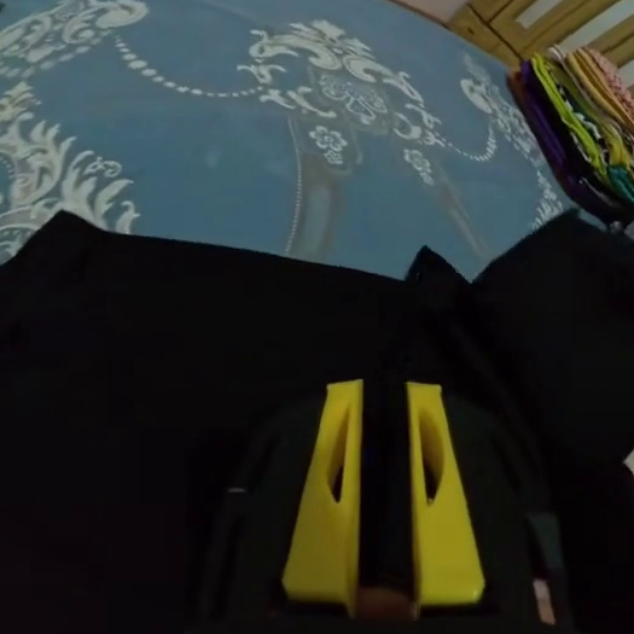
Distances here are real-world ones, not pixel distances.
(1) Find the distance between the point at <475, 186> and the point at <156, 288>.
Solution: 18.5in
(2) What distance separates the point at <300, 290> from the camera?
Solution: 11.5in
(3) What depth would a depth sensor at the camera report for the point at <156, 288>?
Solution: 9.9in
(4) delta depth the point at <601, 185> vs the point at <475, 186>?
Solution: 4.4in
